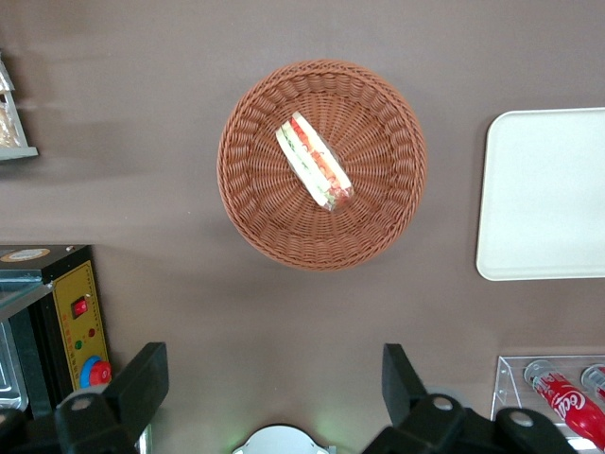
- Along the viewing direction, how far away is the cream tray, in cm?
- Estimated at 56.7 cm.
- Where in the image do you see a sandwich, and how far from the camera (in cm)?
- (314, 160), 47.0 cm
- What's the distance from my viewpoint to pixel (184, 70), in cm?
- It's 53.2 cm away.
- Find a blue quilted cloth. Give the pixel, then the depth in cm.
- I can't find the blue quilted cloth in this picture.
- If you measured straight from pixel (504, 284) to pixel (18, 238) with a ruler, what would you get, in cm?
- The distance is about 80.8 cm.
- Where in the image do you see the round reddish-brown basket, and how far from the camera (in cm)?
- (254, 188), 56.3 cm
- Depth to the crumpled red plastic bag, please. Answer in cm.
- I can't find the crumpled red plastic bag in this picture.
